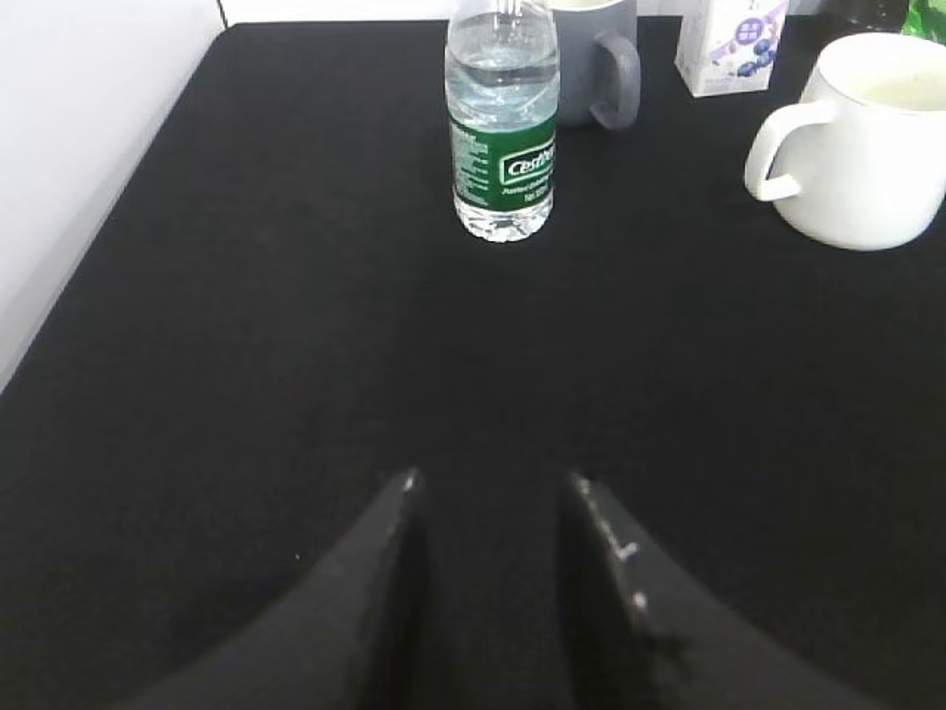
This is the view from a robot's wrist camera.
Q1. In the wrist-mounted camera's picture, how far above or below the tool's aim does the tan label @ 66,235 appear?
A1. Can't see any tan label

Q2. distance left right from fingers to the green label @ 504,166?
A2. Right by 0.011 metres

